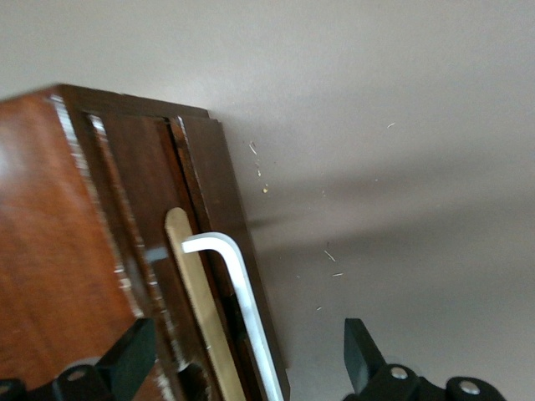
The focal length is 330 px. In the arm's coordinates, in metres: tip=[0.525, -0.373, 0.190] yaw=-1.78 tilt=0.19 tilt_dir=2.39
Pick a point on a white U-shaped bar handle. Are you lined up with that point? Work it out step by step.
White U-shaped bar handle: at (216, 241)
Spot straight below the gripper: (278, 215)
Gap right in the image ≈ -0.025 m
Gap up in the image ≈ 0.030 m (as if seen from straight overhead; perspective puts the point's pixel below the landing spot)
Image right, in the arm's axes = (cos(yaw), sin(yaw)) = (cos(-1.78), sin(-1.78)) = (-0.208, -0.978)
Image up, in the arm's axes = (-sin(yaw), cos(yaw)) = (0.978, -0.208)
Move = gap right × image right + gap up × image up = -0.025 × (-0.208, -0.978) + 0.030 × (0.978, -0.208) = (0.035, 0.018) m
Target = tip + move = (0.525, -0.373) + (0.035, 0.018) = (0.560, -0.355) m
Length of the move = √(0.035² + 0.018²) = 0.039 m
Lined up (within 0.02 m)? 0.039 ≥ 0.02, so no
